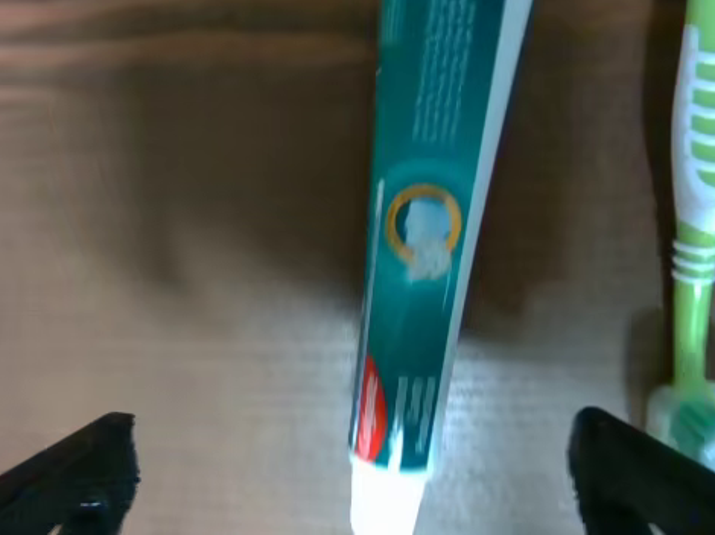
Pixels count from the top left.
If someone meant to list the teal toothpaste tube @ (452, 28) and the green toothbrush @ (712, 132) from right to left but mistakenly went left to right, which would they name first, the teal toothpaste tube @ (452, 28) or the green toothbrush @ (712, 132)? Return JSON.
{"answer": "the teal toothpaste tube"}

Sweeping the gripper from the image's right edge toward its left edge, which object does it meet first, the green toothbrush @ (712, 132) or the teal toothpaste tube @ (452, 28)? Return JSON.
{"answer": "the green toothbrush"}

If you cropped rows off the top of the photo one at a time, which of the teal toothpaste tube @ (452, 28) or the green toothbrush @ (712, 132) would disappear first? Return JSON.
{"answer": "the teal toothpaste tube"}

